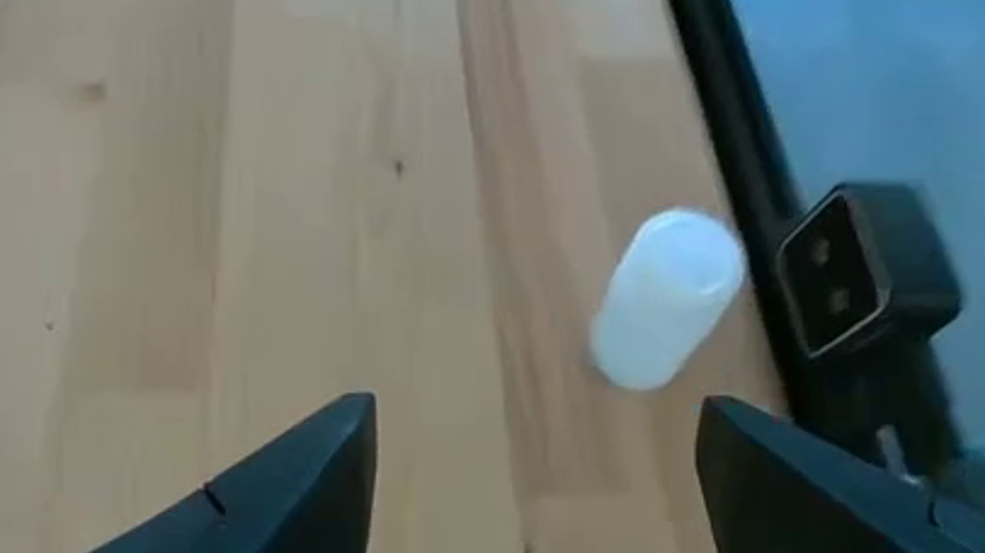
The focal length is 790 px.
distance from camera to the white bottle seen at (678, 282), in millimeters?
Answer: Around 213 mm.
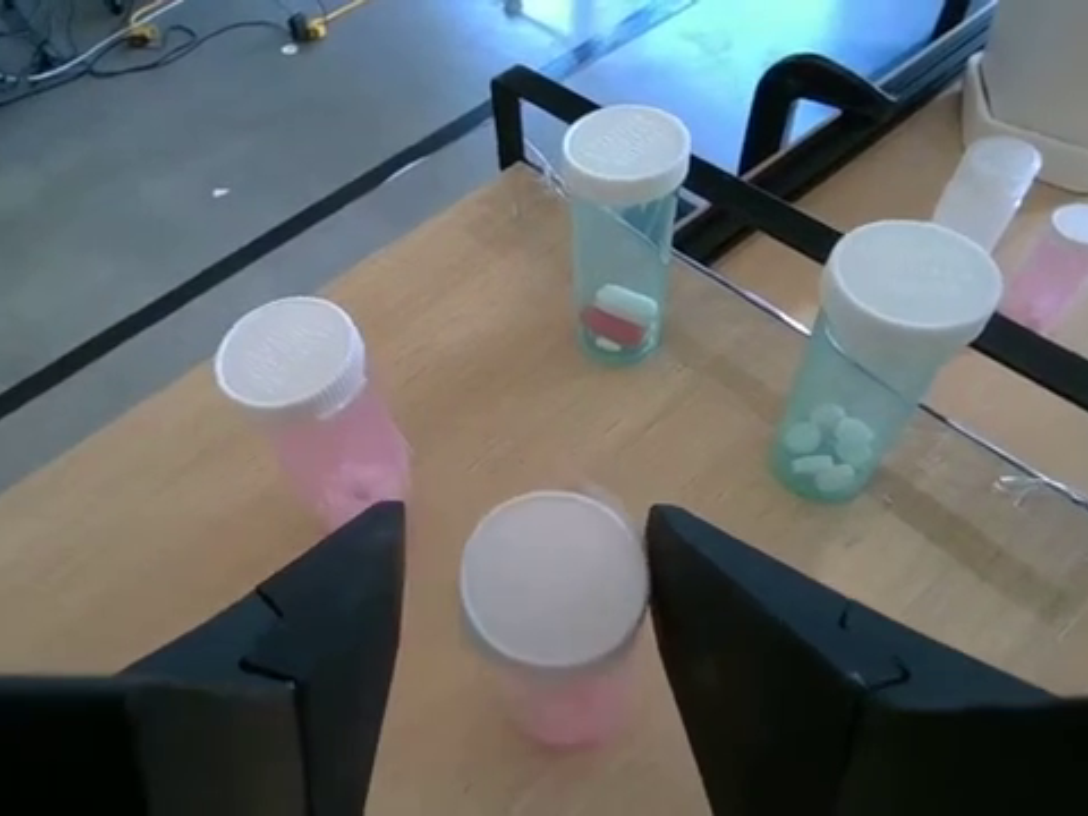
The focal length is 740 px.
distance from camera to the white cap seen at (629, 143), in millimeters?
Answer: Around 158 mm.
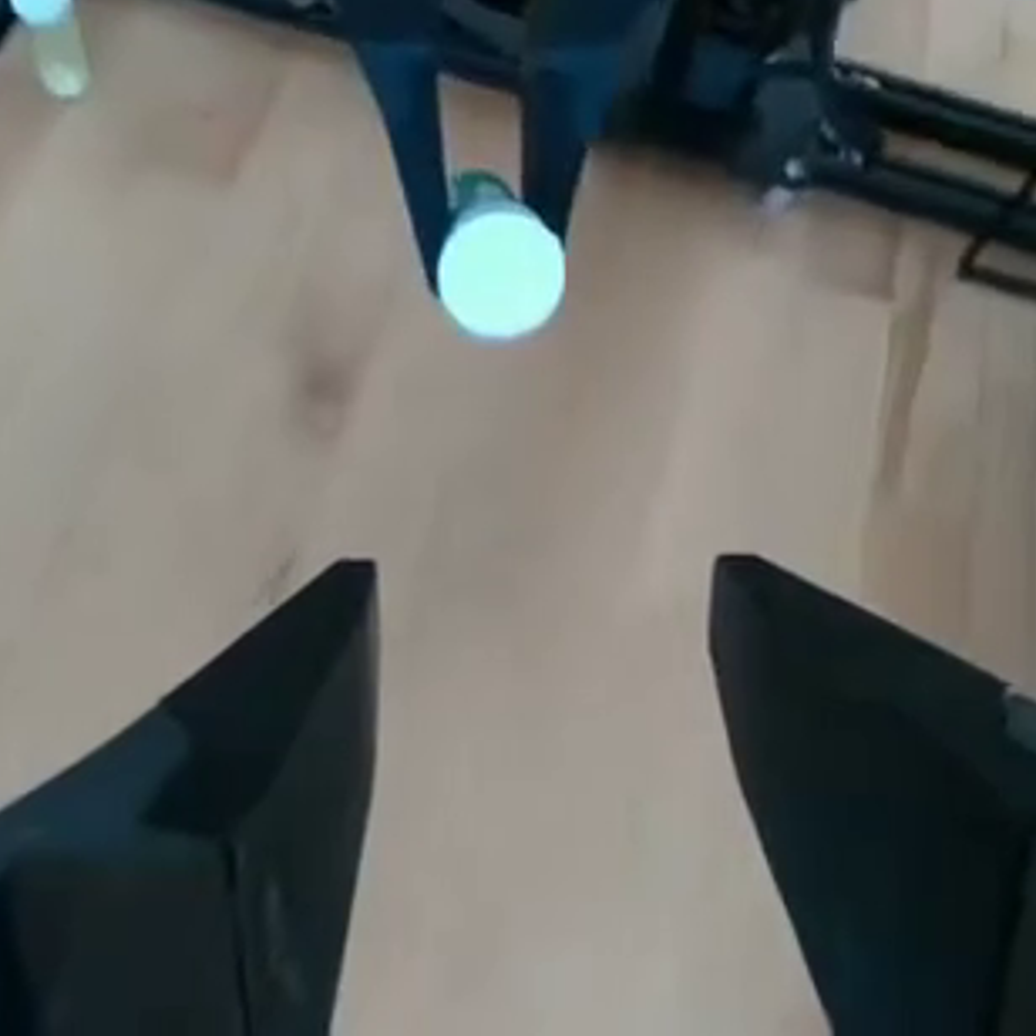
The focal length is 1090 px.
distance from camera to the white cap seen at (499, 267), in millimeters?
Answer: Around 232 mm.
